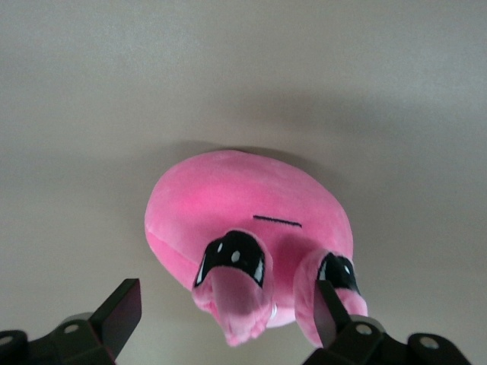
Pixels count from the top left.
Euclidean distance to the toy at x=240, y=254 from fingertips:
3 centimetres
